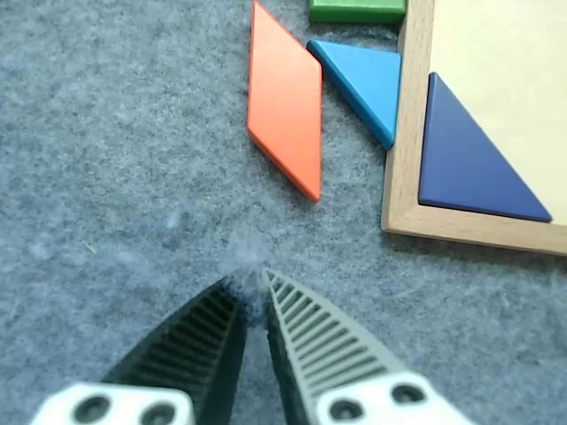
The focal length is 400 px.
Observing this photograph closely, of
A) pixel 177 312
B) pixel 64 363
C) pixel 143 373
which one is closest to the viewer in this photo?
pixel 143 373

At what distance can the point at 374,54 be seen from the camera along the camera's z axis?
141mm

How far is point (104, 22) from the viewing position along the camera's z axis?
0.147 m

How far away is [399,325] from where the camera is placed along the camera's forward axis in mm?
136

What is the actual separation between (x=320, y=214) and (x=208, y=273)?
43mm

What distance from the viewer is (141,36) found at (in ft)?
0.483

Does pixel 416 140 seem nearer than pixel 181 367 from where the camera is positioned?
No

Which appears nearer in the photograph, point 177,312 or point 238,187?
point 177,312

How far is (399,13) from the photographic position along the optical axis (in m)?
0.145

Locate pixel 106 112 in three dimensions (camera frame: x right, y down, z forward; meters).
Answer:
(-0.063, -0.035, 0.143)

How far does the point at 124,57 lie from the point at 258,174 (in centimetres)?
6.5

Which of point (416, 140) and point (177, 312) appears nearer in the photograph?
point (177, 312)

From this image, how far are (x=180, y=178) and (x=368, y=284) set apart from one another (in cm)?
7.5

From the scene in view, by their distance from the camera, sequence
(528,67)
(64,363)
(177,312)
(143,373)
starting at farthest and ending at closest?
(528,67) > (64,363) > (177,312) > (143,373)

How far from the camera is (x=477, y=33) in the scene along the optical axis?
15.0 centimetres

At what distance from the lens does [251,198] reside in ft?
0.460

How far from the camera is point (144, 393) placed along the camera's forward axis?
0.240 feet

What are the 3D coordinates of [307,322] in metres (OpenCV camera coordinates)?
(0.006, 0.028, 0.102)

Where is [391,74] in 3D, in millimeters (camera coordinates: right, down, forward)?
(37, -48, 140)

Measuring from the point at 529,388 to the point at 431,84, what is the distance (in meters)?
0.109

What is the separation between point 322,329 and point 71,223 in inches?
3.68

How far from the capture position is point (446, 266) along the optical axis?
140 millimetres

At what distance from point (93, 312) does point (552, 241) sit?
0.504ft
